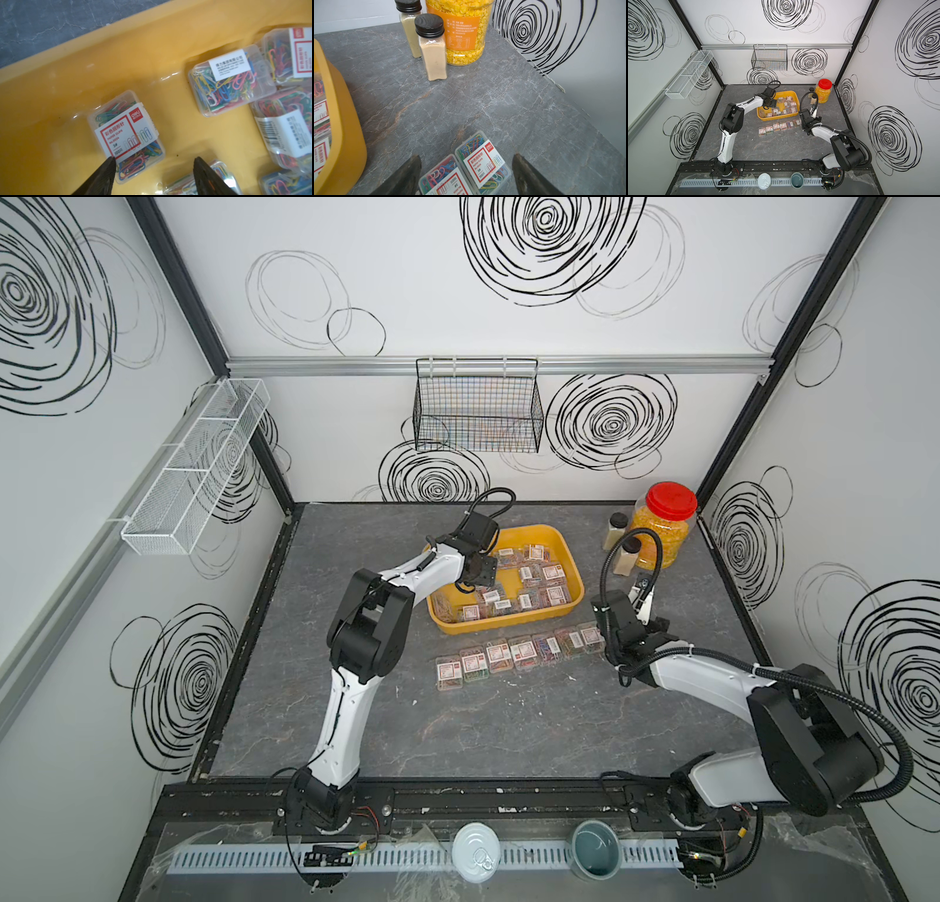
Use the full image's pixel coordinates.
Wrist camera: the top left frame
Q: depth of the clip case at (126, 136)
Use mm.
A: Roughly 98 mm.
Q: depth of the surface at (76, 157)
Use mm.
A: Roughly 119 mm.
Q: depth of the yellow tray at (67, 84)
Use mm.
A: Roughly 82 mm.
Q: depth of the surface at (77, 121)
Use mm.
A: Roughly 121 mm.
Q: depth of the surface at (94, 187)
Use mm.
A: Roughly 63 mm.
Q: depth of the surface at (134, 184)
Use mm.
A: Roughly 120 mm.
